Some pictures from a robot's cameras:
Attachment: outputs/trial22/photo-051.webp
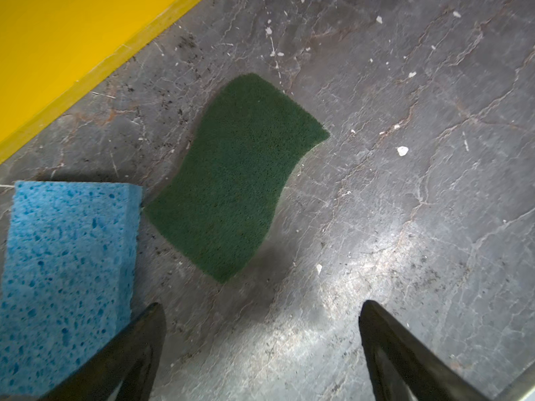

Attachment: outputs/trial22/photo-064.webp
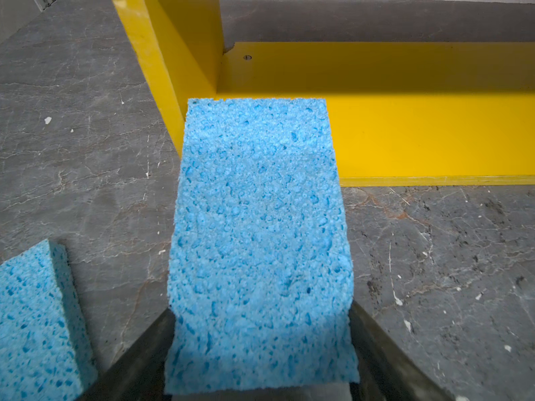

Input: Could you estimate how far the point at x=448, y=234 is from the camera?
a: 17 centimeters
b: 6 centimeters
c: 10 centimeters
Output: a
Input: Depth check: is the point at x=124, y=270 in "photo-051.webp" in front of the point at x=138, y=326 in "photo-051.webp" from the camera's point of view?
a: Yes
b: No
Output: b
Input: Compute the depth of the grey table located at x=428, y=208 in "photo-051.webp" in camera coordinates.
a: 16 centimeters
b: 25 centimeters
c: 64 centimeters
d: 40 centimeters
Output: a
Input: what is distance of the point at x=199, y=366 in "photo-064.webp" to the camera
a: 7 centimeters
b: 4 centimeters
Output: a
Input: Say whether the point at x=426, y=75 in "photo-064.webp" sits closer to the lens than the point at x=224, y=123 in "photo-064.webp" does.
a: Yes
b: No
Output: b
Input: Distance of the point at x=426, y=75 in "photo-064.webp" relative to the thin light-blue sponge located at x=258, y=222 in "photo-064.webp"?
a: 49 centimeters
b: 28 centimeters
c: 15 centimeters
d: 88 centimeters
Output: b
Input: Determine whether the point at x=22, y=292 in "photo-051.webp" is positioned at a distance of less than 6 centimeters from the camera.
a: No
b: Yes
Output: a
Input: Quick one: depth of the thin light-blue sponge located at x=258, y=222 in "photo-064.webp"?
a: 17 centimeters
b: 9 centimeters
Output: b
